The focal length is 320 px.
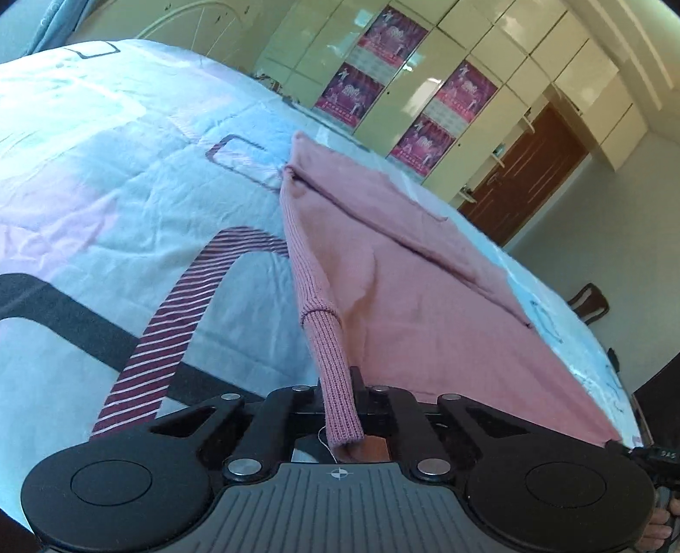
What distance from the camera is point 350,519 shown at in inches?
1.74

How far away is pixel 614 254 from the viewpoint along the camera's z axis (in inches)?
87.78

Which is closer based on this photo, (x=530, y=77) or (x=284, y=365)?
(x=284, y=365)

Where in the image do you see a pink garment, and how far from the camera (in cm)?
(417, 274), 38.1 cm

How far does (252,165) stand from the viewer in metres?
0.352

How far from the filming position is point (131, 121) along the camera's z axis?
0.268m

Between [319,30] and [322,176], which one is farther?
[319,30]

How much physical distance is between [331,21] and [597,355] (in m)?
2.649

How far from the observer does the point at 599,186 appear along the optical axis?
2.603 m

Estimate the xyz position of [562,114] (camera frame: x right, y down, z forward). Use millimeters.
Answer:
(2326, -1759, 2498)

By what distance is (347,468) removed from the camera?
0.194ft

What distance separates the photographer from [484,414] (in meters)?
0.082

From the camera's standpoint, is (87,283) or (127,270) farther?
(127,270)

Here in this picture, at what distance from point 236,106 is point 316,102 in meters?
2.163

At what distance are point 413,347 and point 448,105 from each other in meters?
2.664

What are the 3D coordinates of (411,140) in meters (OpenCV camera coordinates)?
(0.596, -1.152, 2.519)

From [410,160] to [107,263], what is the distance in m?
2.756

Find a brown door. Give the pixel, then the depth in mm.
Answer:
(525, 170), 3029 mm

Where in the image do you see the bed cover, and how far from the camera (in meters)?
[124, 192], 0.203 meters

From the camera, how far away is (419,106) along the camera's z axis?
7.670 ft
